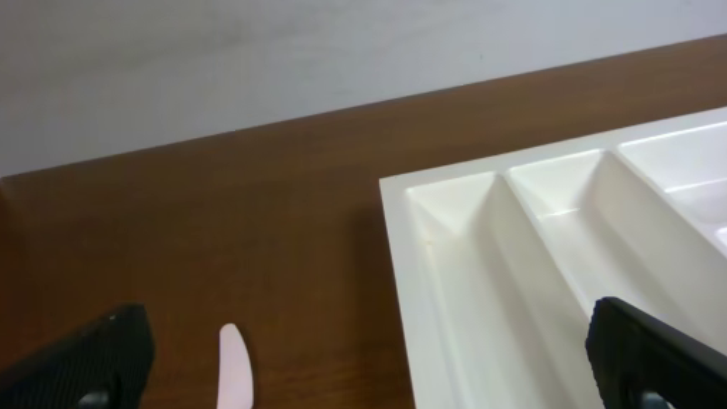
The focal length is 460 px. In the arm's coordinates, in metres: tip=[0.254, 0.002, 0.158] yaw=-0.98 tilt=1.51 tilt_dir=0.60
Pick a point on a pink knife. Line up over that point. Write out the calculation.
Pink knife: at (233, 374)
Spot straight below the gripper: below the image
Error right in the image: about -0.123 m
Error up in the image: about 0.121 m
Image right, in the arm's axes = (cos(yaw), sin(yaw)) = (cos(-0.98), sin(-0.98)) = (0.557, -0.830)
Image up, in the arm's axes = (-sin(yaw), cos(yaw)) = (0.830, 0.557)
Move = error right * image right + error up * image up = -0.123 * (0.557, -0.830) + 0.121 * (0.830, 0.557) = (0.032, 0.169) m
Goal = tip + move = (0.254, 0.002) + (0.032, 0.169) = (0.286, 0.171) m
Distance to move = sqrt(0.032^2 + 0.169^2) = 0.172 m
Lined up before moving (within 0.02 m)? 0.172 >= 0.02, so no
